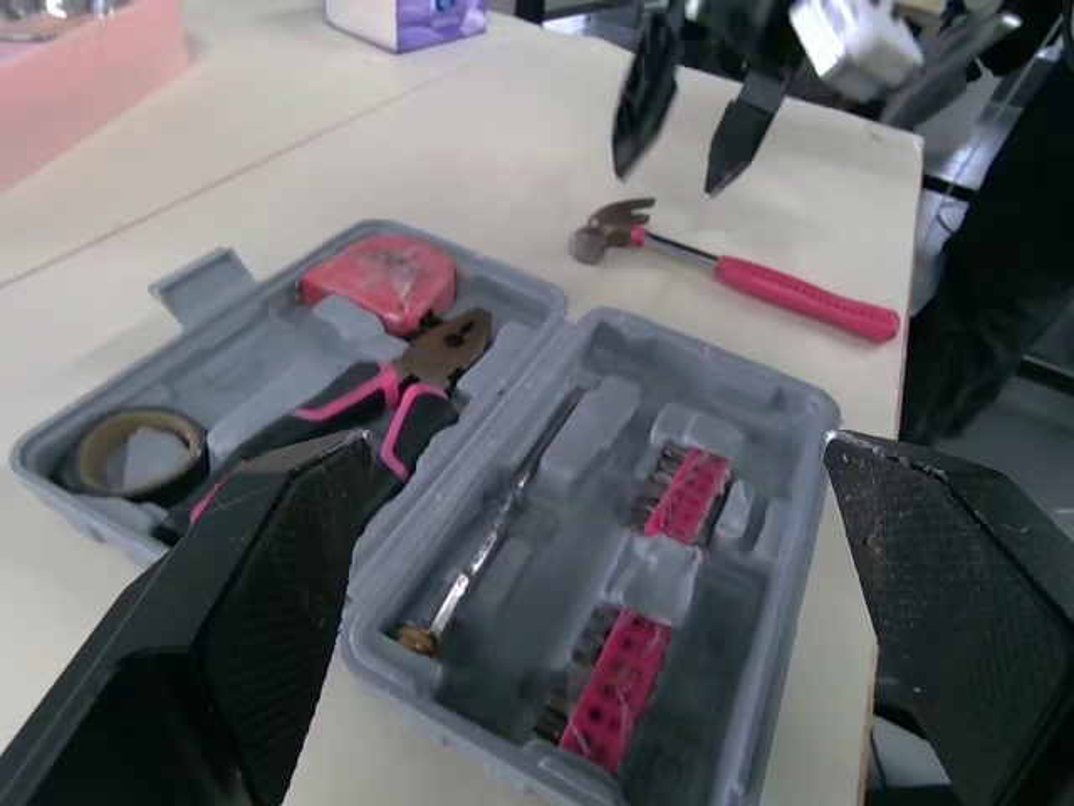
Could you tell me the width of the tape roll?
approx. 4.3 cm
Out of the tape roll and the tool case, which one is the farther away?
the tool case
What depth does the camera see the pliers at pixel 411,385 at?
approx. 25.8 cm
